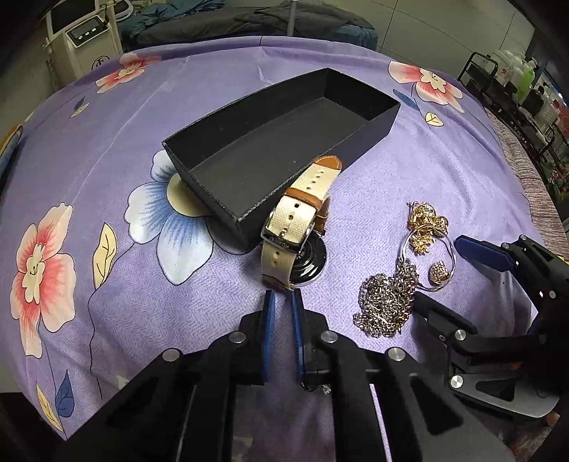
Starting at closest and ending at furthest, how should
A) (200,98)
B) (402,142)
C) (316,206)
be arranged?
(316,206)
(402,142)
(200,98)

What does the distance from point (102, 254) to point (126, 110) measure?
22.9 centimetres

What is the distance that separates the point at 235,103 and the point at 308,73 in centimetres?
9.0

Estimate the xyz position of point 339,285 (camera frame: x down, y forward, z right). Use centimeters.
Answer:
(2.9, 13.3, 3.5)

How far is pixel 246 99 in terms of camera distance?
0.514 ft

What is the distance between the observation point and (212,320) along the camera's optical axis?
0.119 metres

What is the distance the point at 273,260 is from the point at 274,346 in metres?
0.052

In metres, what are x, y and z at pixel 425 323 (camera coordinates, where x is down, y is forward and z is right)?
(0.058, 0.119, 0.097)

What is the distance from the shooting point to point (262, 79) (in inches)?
9.39

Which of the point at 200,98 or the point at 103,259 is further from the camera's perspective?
the point at 200,98

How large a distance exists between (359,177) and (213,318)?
6.08 inches

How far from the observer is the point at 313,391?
0.103m

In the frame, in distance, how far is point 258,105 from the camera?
17.2cm

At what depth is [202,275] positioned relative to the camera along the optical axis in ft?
0.430

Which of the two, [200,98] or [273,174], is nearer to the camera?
[273,174]

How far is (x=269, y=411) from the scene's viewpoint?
0.317ft

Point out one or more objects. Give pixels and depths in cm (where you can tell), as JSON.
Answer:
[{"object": "open black box", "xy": [281, 142], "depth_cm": 18.4}, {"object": "white machine", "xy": [85, 39]}, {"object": "cream strap", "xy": [295, 227], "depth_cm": 9.2}]

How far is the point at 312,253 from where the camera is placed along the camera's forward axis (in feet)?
0.440
